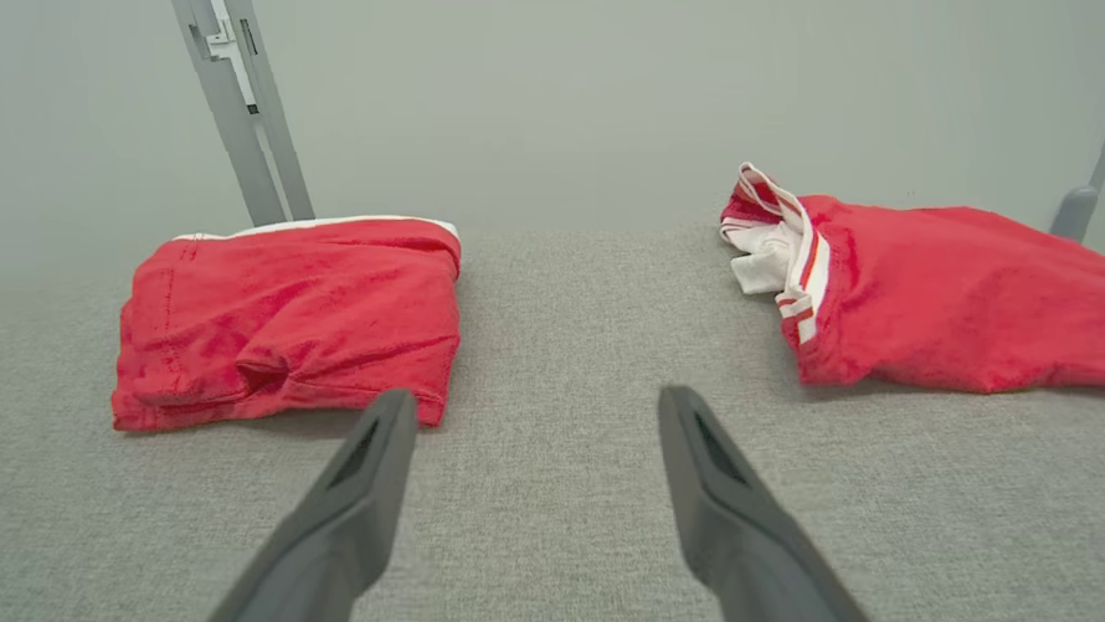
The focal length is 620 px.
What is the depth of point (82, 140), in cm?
71.2
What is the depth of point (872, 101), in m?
0.67
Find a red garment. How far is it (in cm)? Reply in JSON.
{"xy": [291, 314], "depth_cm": 26.0}
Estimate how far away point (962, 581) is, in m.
0.19
